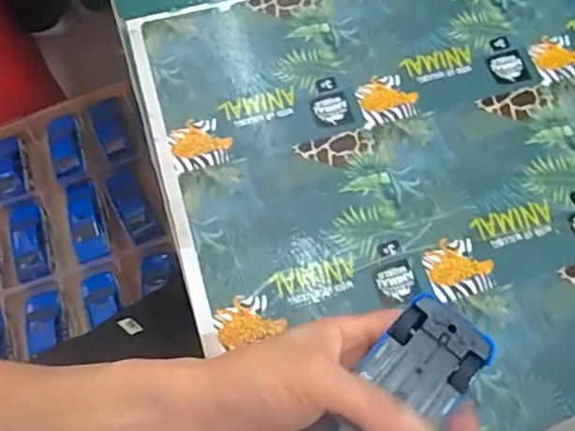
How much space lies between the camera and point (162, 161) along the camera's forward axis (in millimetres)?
443

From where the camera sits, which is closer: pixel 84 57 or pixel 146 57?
pixel 146 57

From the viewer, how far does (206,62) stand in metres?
0.476

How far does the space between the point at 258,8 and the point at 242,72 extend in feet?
0.211

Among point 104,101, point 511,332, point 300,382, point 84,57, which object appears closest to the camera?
point 300,382

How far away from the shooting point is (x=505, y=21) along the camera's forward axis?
1.619ft

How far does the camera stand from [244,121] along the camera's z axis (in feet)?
1.495

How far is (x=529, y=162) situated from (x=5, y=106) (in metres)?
0.924

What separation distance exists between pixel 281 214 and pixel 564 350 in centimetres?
20.4

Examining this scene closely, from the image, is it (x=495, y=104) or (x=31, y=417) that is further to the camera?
(x=495, y=104)

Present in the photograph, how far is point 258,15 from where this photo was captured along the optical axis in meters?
0.495

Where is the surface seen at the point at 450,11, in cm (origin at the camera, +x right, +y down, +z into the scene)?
(13.2, -16.5, 49.7)

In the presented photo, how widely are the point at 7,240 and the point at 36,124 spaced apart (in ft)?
0.706

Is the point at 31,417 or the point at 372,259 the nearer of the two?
the point at 31,417

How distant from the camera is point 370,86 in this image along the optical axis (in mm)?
467

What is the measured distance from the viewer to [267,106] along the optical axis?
18.13 inches

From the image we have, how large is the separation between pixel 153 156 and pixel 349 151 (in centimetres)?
14.3

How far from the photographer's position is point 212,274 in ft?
1.348

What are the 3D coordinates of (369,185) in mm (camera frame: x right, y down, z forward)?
(58, -22, 436)

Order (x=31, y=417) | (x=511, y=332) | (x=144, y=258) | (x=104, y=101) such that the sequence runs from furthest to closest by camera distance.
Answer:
1. (x=104, y=101)
2. (x=144, y=258)
3. (x=511, y=332)
4. (x=31, y=417)

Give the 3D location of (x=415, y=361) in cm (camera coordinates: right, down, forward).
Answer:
(6.7, 7.6, 32.2)

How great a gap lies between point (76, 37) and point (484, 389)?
1.343 meters

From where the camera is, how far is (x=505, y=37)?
0.487 meters
